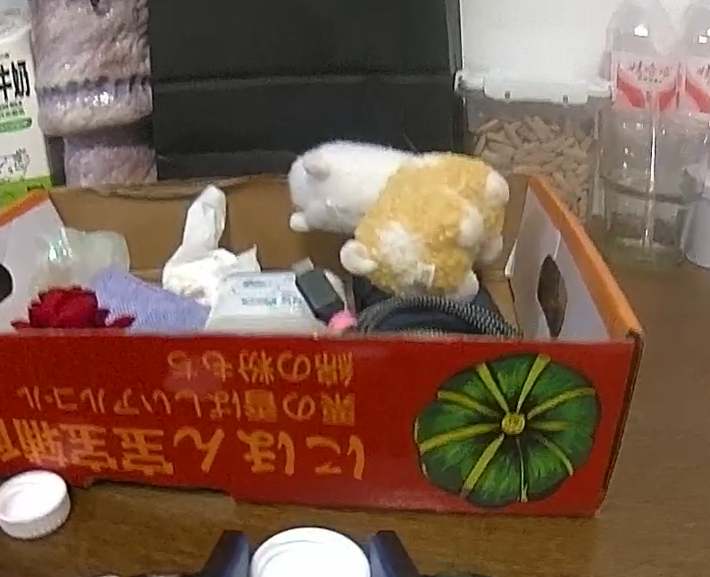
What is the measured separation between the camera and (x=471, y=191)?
0.323m

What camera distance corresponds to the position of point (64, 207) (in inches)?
17.14

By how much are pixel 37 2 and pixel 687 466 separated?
0.613m

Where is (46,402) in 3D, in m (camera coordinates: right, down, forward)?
(-0.110, 0.038, 0.218)

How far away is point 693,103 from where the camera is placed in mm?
493

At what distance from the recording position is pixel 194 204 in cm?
40.2

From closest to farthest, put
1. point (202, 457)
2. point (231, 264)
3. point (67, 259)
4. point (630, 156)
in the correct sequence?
1. point (202, 457)
2. point (67, 259)
3. point (231, 264)
4. point (630, 156)

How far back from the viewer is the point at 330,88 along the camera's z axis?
0.509 metres

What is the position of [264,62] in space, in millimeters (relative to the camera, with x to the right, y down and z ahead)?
(-70, -186, 518)

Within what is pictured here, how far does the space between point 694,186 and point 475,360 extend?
35.6 cm

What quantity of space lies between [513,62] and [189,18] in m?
0.285

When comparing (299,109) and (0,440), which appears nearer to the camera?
(0,440)

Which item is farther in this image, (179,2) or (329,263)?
(179,2)

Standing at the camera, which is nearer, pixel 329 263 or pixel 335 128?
pixel 329 263

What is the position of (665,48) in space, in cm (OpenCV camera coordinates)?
(26.1, -20.9, 49.2)

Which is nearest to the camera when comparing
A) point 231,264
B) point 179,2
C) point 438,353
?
point 438,353

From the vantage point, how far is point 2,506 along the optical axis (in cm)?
21.3

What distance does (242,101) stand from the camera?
53.1 cm

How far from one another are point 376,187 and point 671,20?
0.351 m

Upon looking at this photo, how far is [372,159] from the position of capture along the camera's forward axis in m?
0.353

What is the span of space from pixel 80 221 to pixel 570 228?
1.062 feet

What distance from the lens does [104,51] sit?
54.1 centimetres

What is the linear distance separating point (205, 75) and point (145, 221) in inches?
6.59
